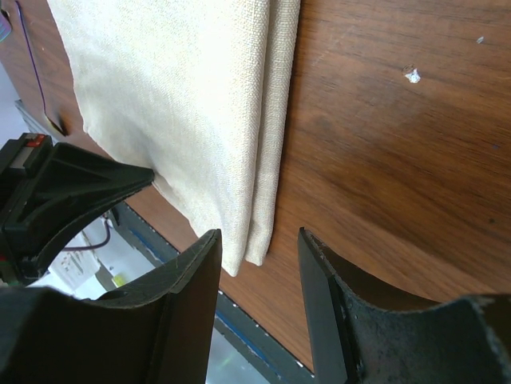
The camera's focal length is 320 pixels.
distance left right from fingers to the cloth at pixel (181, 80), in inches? left: 1.9 inches
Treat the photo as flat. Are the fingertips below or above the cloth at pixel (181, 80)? below
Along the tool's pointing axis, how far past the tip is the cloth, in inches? around 3.9 inches
